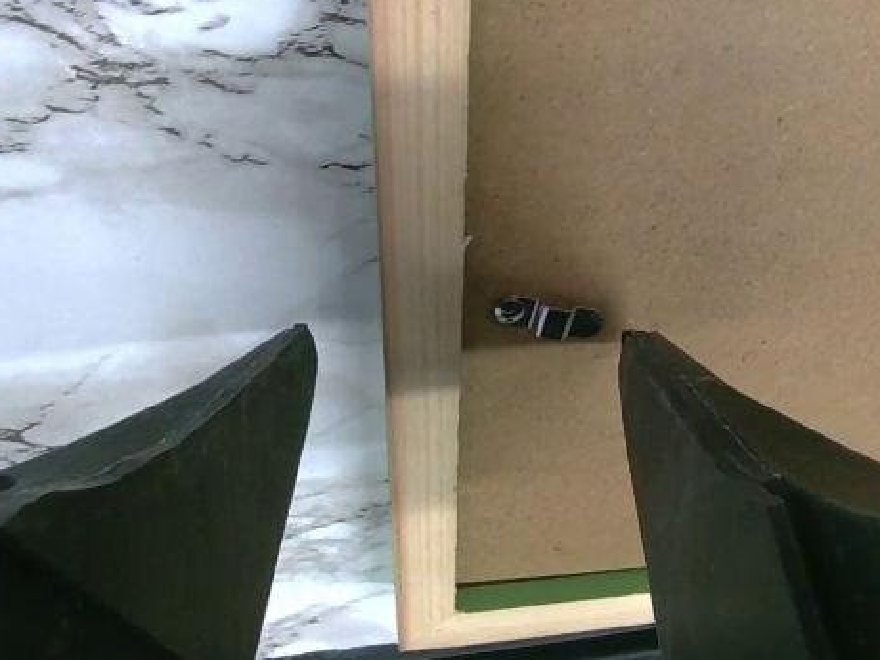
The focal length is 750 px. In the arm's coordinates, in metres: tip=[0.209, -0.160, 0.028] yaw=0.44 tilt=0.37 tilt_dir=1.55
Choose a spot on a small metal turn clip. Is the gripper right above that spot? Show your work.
Small metal turn clip: pixel (527, 312)
Where the gripper would land: (467, 325)
Gap right in the image ~ 0.013 m
Gap up in the image ~ 0.002 m
Image right, in the arm's axes = (cos(yaw), sin(yaw)) = (cos(0.44), sin(0.44)) = (0.905, 0.426)
Image up, in the arm's axes = (-sin(yaw), cos(yaw)) = (-0.426, 0.905)
Move = gap right * image right + gap up * image up = 0.013 * (0.905, 0.426) + 0.002 * (-0.426, 0.905) = (0.011, 0.007) m
New position = tip + move = (0.209, -0.160) + (0.011, 0.007) = (0.220, -0.153) m
Length of the move = sqrt(0.011**2 + 0.007**2) = 0.013 m
Lined up (within 0.02 m)? 0.013 < 0.02, so yes
